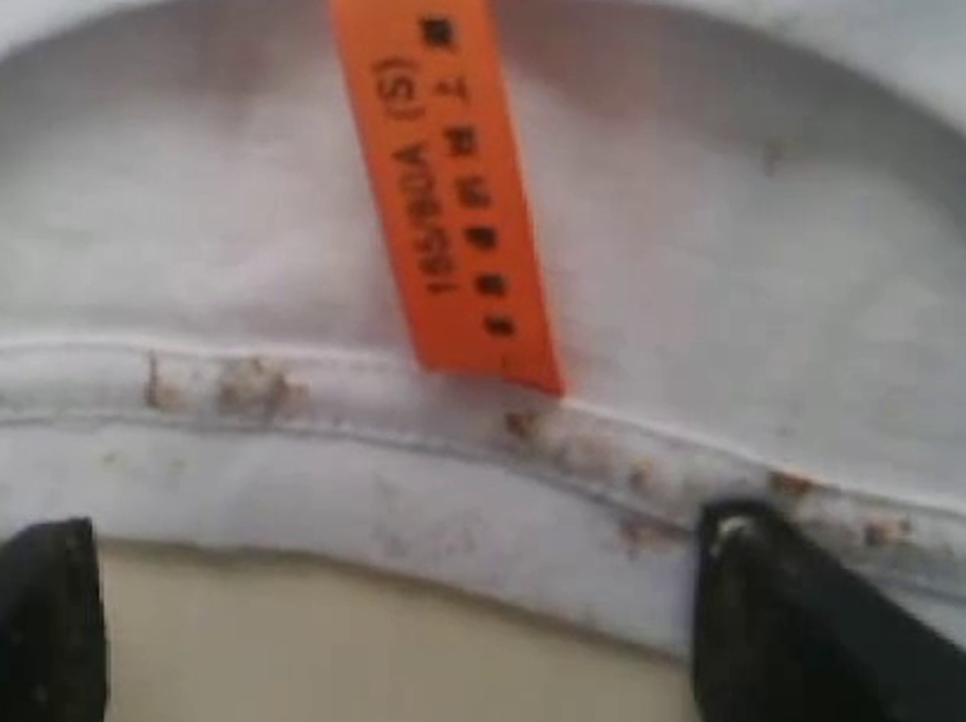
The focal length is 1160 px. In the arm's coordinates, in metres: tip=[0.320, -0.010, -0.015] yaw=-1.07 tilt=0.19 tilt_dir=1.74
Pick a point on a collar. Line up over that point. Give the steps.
Collar: at (338, 463)
Spot straight below the gripper: (411, 560)
Offset right in the picture ≈ -0.008 m
Offset up in the picture ≈ 0.011 m
Picture right, in the arm's axes = (cos(yaw), sin(yaw)) = (cos(-1.07), sin(-1.07)) = (0.480, -0.877)
Picture up, in the arm's axes = (-sin(yaw), cos(yaw)) = (0.877, 0.480)
Move = offset right × picture right + offset up × picture up = -0.008 × (0.480, -0.877) + 0.011 × (0.877, 0.480) = (0.006, 0.012) m
Target = tip + move = (0.320, -0.010) + (0.006, 0.012) = (0.326, 0.002) m
Length of the move = √(0.006² + 0.012²) = 0.013 m
Lined up before the move (within 0.02 m)? 0.013 < 0.02, so yes
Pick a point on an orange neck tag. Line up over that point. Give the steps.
Orange neck tag: at (445, 130)
Spot straight below the gripper: (411, 560)
Offset right in the picture ≈ 0.004 m
Offset up in the picture ≈ 0.049 m
Picture right, in the arm's axes = (cos(yaw), sin(yaw)) = (cos(-1.07), sin(-1.07)) = (0.480, -0.877)
Picture up, in the arm's axes = (-sin(yaw), cos(yaw)) = (0.877, 0.480)
Move = offset right × picture right + offset up × picture up = 0.004 × (0.480, -0.877) + 0.049 × (0.877, 0.480) = (0.045, 0.020) m
Target = tip + move = (0.320, -0.010) + (0.045, 0.020) = (0.365, 0.010) m
Length of the move = √(0.045² + 0.020²) = 0.049 m
Lined up before the move (within 0.02 m)? 0.049 ≥ 0.02, so no
